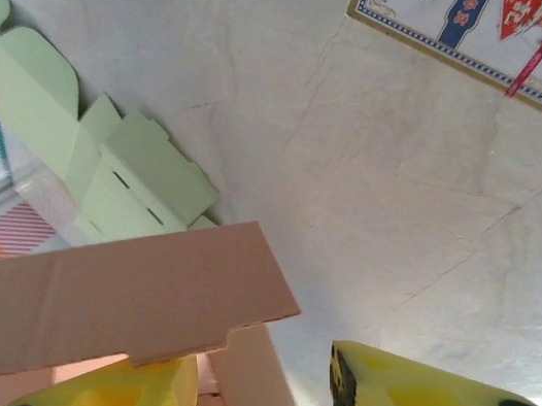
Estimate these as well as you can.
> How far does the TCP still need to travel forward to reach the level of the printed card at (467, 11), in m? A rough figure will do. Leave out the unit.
0.08
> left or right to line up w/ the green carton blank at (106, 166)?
left
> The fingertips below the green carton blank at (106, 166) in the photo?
yes
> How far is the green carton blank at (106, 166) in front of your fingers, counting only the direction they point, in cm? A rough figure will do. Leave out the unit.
28
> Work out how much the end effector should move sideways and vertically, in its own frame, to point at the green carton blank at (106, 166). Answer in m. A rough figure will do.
left by 0.14; down by 0.05
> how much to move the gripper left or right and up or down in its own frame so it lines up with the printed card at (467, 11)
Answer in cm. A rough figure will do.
right by 7; up by 7
